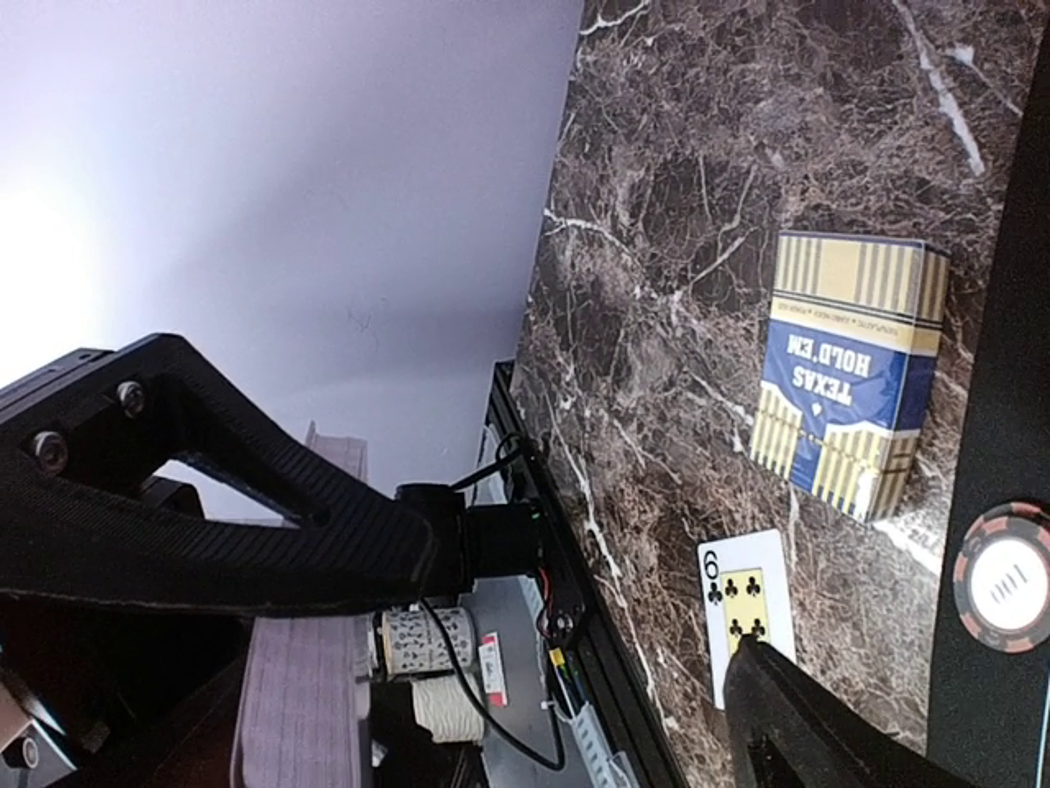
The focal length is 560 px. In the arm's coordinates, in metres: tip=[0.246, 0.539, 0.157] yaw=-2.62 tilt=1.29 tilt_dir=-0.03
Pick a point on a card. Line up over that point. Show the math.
Card: at (742, 567)
Going straight down, the gripper lands at: (935, 566)
Error right in the image ≈ -0.104 m
Error up in the image ≈ -0.016 m
Image right, in the arm's axes = (cos(yaw), sin(yaw)) = (cos(-2.62), sin(-2.62)) = (-0.867, -0.498)
Image up, in the arm's axes = (-sin(yaw), cos(yaw)) = (0.498, -0.867)
Move = error right × image right + error up × image up = -0.104 × (-0.867, -0.498) + (-0.016) × (0.498, -0.867) = (0.082, 0.066) m
Target = tip + move = (0.246, 0.539) + (0.082, 0.066) = (0.328, 0.605) m
Distance to move = √(0.082² + 0.066²) = 0.105 m
Already lined up (within 0.02 m)? 0.105 ≥ 0.02, so no
